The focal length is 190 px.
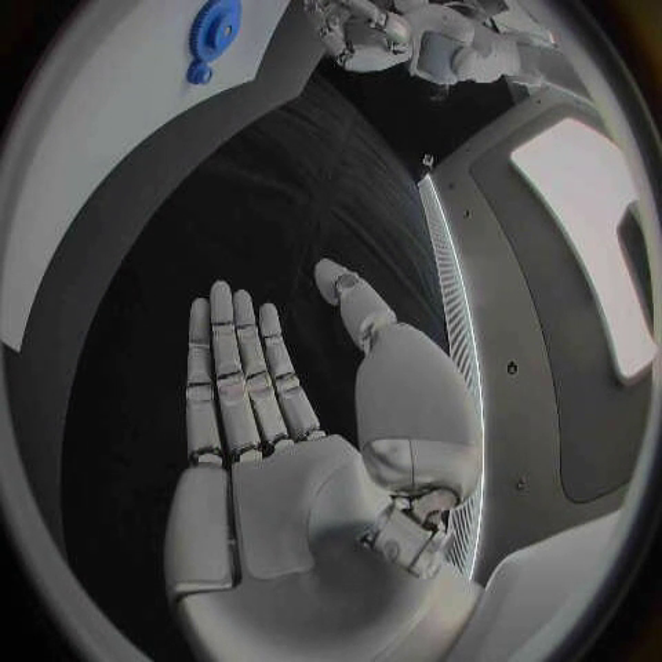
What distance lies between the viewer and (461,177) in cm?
174.5

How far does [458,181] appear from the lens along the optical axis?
1.784m
